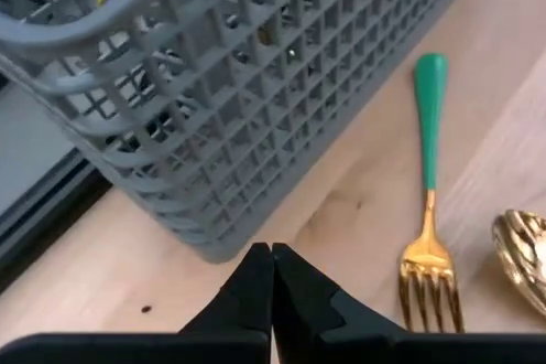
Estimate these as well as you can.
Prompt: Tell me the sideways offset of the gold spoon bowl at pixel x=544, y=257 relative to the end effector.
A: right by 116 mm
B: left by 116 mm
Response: A

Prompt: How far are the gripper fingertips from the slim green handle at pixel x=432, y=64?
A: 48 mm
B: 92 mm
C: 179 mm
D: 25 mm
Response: C

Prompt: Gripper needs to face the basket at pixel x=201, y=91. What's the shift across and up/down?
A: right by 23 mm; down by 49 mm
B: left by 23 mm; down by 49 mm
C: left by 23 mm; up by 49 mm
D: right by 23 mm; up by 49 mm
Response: C

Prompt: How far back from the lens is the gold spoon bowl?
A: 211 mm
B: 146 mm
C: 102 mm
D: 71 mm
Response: B

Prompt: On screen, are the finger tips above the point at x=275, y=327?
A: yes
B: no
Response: A

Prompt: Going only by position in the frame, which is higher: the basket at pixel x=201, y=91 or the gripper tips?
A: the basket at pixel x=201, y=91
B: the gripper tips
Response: A

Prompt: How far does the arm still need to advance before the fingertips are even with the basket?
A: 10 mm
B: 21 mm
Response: B

